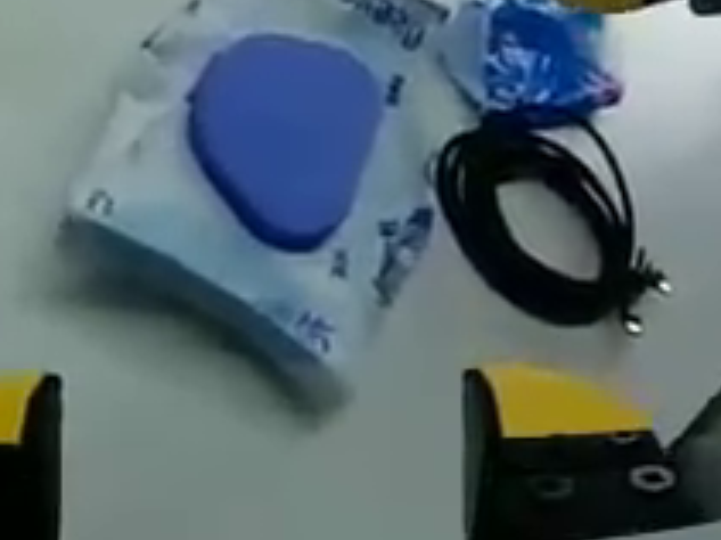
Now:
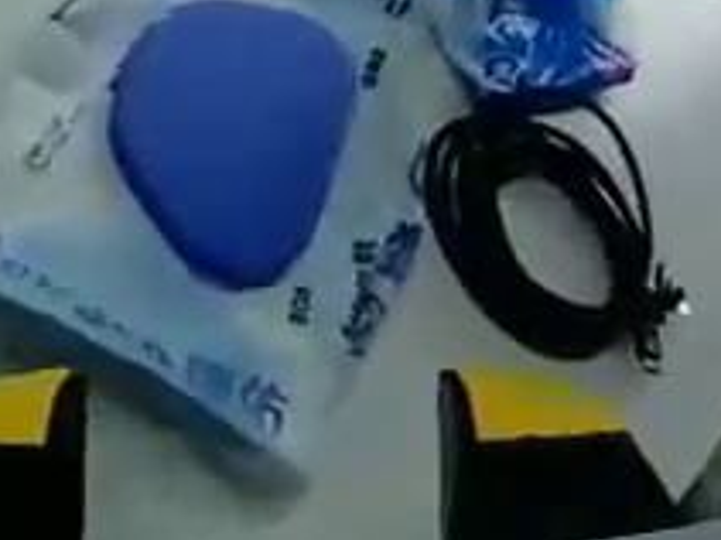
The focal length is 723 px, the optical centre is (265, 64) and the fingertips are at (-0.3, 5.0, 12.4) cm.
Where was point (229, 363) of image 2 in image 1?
[286, 303]
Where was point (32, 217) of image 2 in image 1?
[132, 194]
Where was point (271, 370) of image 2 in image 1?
[318, 309]
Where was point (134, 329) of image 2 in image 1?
[210, 277]
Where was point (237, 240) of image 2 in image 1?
[289, 215]
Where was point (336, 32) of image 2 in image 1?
[364, 61]
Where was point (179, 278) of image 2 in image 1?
[245, 240]
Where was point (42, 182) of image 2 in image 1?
[139, 169]
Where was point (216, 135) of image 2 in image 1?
[271, 137]
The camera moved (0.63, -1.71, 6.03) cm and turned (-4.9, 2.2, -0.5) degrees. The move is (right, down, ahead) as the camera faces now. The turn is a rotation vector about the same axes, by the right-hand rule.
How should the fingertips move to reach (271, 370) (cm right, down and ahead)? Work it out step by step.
In image 1: (318, 309)
Lens distortion: noticeable, but triangulation still works here
Without the rotation = (318, 309) rotated by (4.9, -2.2, 0.5) degrees = (287, 242)
Disparity in y = 242 - 370 = -128 px
Pixels from centre = 242 - 64 = 178 px
Depth = (focal length * move down - pixels from centre * move ahead) / disparity = (723 * (-1.71) - 178 * 6.03) / (-128) = (-1236.33 - 1073.34) / (-128) = -2309.67 / (-128) = 18.0 cm
Right of the camera: about 0.2 cm
Down from the camera: about 8.1 cm
Offset = (right, down, depth) - fingertips = (0.2, 8.1, 18.0) - (-0.3, 5.0, 12.4) = (0.5, 3.1, 5.6) cm
Between the fingers? no
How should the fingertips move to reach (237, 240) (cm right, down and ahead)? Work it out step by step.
In image 1: (289, 215)
Lens distortion: small
Without the rotation = (289, 215) rotated by (4.9, -2.2, 0.5) degrees = (260, 151)
Disparity in y = 151 - 240 = -89 px
Pixels from centre = 151 - 64 = 87 px
Depth = (focal length * move down - pixels from centre * move ahead) / disparity = (723 * (-1.71) - 87 * 6.03) / (-89) = (-1236.33 - 524.61) / (-89) = -1760.94 / (-89) = 19.8 cm
Right of the camera = (x - centre x) * depth / focal length = (237 - 265) * 19.8 / 723 = -0.8 cm
Down from the camera = (y - centre y) * depth / focal length = (240 - 64) * 19.8 / 723 = 4.8 cm
Offset = (right, down, depth) - fingertips = (-0.8, 4.8, 19.8) - (-0.3, 5.0, 12.4) = (-0.5, -0.2, 7.4) cm
Between the fingers? no
